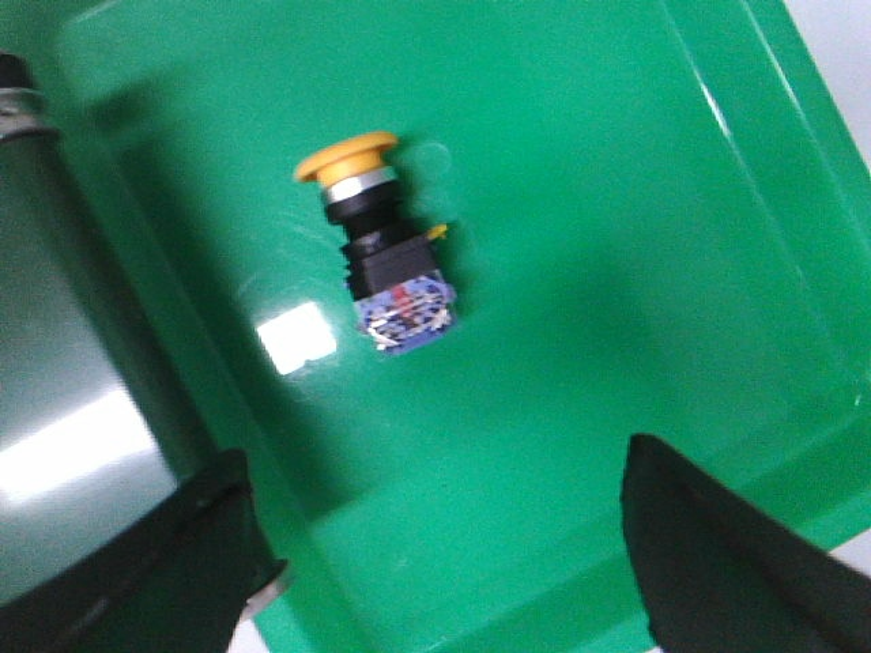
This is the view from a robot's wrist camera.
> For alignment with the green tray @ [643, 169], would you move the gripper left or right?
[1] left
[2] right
2
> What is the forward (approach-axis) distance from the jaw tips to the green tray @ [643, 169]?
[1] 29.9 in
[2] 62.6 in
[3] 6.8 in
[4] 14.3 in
3
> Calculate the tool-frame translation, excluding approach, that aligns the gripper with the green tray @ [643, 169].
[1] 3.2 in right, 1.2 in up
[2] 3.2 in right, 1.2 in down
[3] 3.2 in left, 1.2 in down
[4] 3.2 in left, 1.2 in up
1
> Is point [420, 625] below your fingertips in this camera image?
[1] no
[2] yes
2
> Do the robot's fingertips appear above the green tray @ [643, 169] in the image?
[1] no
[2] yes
1
